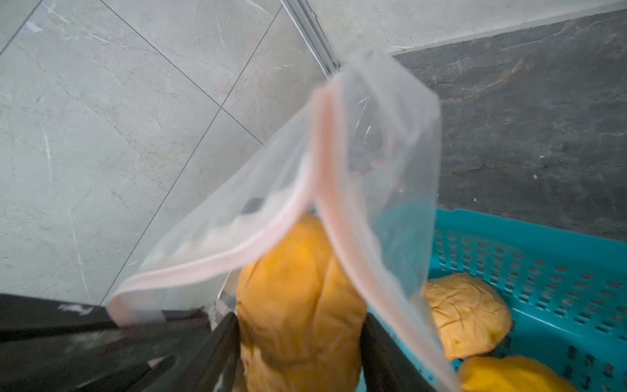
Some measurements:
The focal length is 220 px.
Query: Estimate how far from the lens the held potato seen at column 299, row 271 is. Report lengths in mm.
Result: 82 mm.
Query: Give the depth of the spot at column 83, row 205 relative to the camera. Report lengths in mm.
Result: It's 367 mm away.
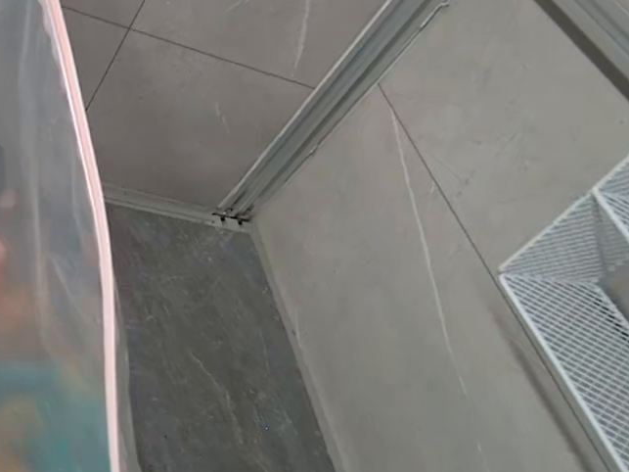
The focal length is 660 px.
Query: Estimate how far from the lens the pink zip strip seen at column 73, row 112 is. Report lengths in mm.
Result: 145 mm.
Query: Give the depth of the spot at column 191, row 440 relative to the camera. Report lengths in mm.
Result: It's 653 mm away.
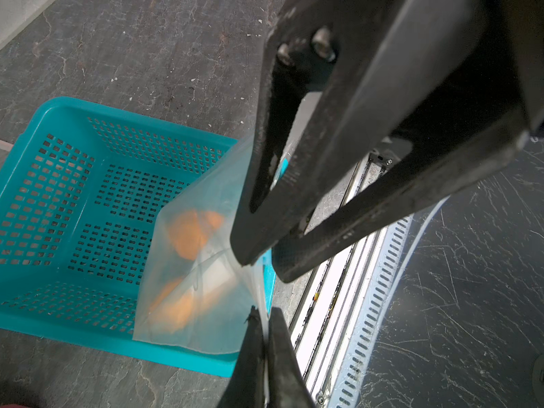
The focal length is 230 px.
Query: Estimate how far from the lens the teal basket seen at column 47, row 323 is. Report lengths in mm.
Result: 247 mm.
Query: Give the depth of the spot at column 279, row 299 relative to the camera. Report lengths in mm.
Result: It's 377 mm away.
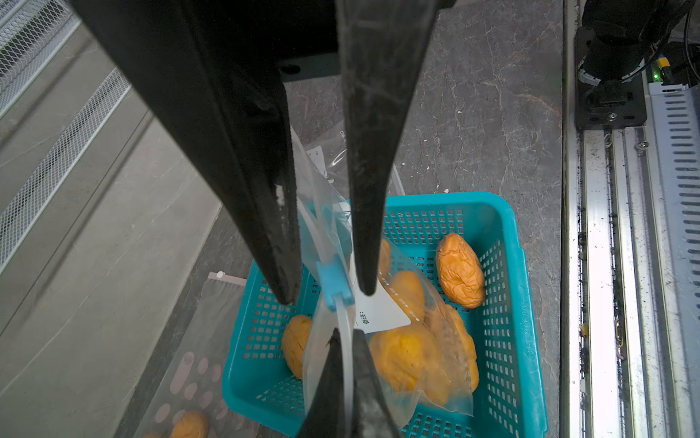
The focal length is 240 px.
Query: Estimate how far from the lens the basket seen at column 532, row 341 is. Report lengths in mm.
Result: 213 mm.
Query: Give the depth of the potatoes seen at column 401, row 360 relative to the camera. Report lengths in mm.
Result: It's 241 mm away.
